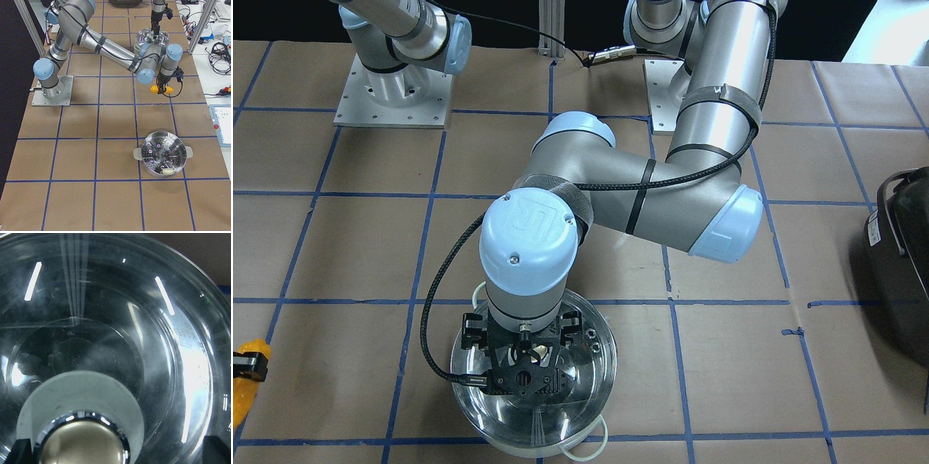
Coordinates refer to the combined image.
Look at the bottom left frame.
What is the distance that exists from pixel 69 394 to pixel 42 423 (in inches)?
0.76

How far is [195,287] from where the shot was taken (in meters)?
0.188

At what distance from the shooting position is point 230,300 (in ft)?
1.070

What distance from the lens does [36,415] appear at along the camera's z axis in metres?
0.143

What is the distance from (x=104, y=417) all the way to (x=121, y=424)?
0.010m

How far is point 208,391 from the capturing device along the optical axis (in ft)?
0.724

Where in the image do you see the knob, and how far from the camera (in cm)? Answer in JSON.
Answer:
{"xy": [83, 454], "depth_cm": 12.8}

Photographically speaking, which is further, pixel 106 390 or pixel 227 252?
pixel 227 252

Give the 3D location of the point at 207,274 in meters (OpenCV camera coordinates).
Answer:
(0.102, -0.082, 0.317)

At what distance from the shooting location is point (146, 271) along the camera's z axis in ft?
0.627

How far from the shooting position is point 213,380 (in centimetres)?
21.6

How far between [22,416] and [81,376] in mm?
39

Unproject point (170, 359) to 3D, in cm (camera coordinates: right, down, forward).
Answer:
(4.6, 0.9, 24.0)

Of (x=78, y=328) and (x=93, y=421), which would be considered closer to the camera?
(x=93, y=421)

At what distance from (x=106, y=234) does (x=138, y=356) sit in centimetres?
11.6

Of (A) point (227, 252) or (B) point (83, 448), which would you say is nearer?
(B) point (83, 448)

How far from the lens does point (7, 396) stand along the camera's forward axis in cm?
24.4

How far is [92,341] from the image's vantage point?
25.4cm
